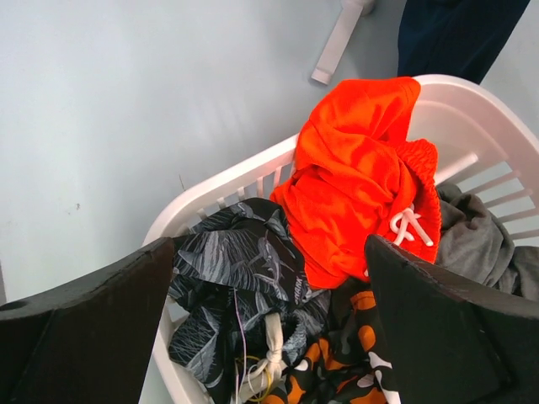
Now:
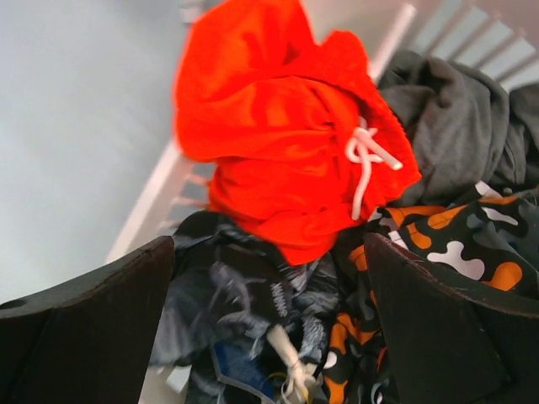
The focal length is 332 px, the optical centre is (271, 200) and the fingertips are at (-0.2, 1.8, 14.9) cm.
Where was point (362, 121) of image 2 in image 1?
[412, 206]
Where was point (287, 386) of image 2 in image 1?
[257, 368]
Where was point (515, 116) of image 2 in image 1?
[514, 264]
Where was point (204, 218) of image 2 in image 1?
[267, 205]
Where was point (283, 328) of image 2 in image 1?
[280, 319]
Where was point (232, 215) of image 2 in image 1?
[286, 214]
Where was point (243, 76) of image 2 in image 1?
[360, 127]
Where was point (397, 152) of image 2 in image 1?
[431, 236]
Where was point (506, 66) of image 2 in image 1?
[520, 231]
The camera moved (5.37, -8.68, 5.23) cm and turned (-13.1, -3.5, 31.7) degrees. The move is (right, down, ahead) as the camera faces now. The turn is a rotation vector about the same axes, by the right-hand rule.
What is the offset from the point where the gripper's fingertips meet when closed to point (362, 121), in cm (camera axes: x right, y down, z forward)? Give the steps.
In image 1: (412, 206)
Lens distortion: small
Without the rotation = (412, 206) rotated by (13.1, 3.5, -31.7) degrees = (402, 44)
Disparity in y = 44 - 121 = -77 px
Pixels from centre = 44 - 200 = -156 px
Depth = (focal length · move down - pixels from centre · move ahead) / disparity = (332 · (-8.68) - (-156) · 5.23) / (-77) = (-2881.76 - (-815.88)) / (-77) = -2065.88 / (-77) = 26.8 cm
Right of the camera = (x - centre x) · depth / focal length = (362 - 271) · 26.8 / 332 = 7.3 cm
Down from the camera = (y - centre y) · depth / focal length = (121 - 200) · 26.8 / 332 = -6.4 cm
From the fingertips = (right, down, depth) - fingertips = (7.3, -6.4, 26.8) - (-0.2, 1.8, 14.9) = (7.5, -8.2, 11.9) cm
Is that point where the fingertips would close? no
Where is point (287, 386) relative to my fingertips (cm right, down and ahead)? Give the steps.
In image 1: (257, 368)
Lens distortion: small
Without the rotation = (257, 368) rotated by (13.1, 3.5, -31.7) degrees = (341, 264)
Disparity in y = 264 - 386 = -122 px
Pixels from centre = 264 - 200 = 64 px
Depth = (focal length · move down - pixels from centre · move ahead) / disparity = (332 · (-8.68) - 64 · 5.23) / (-122) = (-2881.76 - 334.72) / (-122) = -3216.48 / (-122) = 26.4 cm
Right of the camera ≈ 1.3 cm
Down from the camera ≈ 15.1 cm
From the fingertips = (right, down, depth) - fingertips = (1.3, 15.1, 26.4) - (-0.2, 1.8, 14.9) = (1.5, 13.3, 11.5) cm
Is that point where the fingertips would close? no
